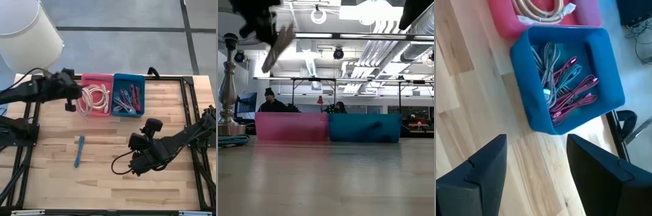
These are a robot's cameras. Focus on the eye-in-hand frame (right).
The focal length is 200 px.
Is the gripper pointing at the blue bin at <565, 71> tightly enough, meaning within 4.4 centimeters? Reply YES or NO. NO.
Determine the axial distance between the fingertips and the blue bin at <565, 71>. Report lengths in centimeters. 32.5 centimeters.
